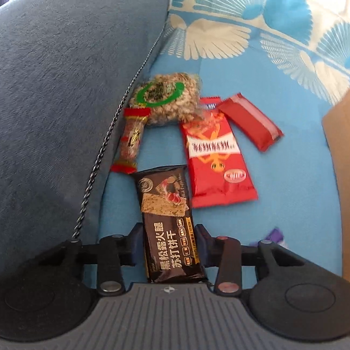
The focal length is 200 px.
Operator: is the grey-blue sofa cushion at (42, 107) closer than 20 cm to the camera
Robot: Yes
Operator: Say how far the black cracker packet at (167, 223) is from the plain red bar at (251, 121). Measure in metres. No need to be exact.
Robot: About 0.16 m
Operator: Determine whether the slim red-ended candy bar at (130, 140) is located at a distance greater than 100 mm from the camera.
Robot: Yes
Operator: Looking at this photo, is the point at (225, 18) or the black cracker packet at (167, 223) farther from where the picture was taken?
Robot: The point at (225, 18)
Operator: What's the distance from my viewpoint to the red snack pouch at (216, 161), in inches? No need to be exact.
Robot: About 8 in
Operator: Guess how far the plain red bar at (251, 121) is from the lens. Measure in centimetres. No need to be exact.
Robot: About 22 cm
